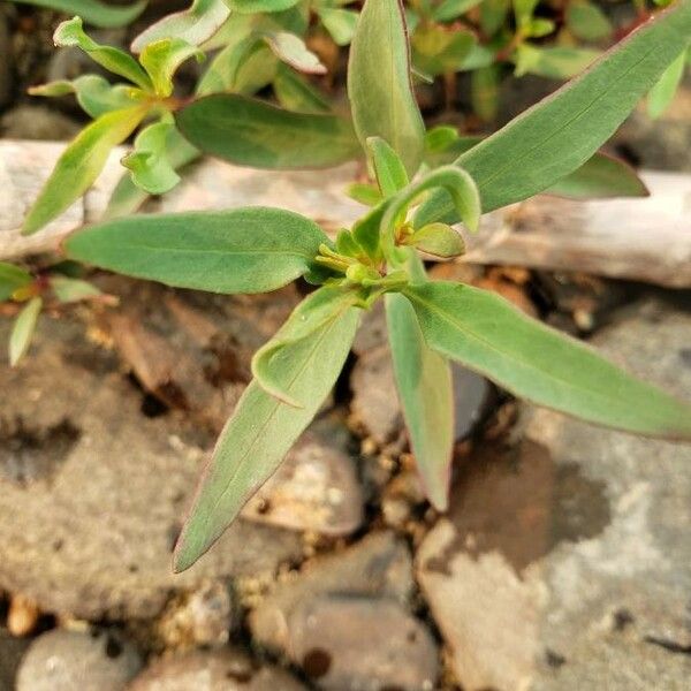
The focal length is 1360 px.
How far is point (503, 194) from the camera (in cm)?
25.9
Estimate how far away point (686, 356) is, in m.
0.340
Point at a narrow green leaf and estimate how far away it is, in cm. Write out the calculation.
Position in the image: (204, 249)
Edges: (63, 247), (326, 240)
Size in the image = sqrt((326 - 63)^2 + (247 - 240)^2) = 263 px
True size: about 4.8 cm
Depth = focal length * true size / size in the image = 1360 * 4.8 / 263 = 24.8 cm
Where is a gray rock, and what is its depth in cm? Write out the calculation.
Position in the image: (338, 581)
Edges: (250, 624), (408, 551)
Size in the image = sqrt((408 - 250)^2 + (624 - 551)^2) = 174 px
True size: about 4.5 cm
Depth = focal length * true size / size in the image = 1360 * 4.5 / 174 = 35.2 cm
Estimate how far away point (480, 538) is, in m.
0.339
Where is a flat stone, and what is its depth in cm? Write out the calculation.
Position in the image: (212, 674)
Edges: (141, 674), (304, 688)
Size in the image = sqrt((304 - 141)^2 + (688 - 674)^2) = 164 px
True size: about 4.0 cm
Depth = focal length * true size / size in the image = 1360 * 4.0 / 164 = 33.2 cm
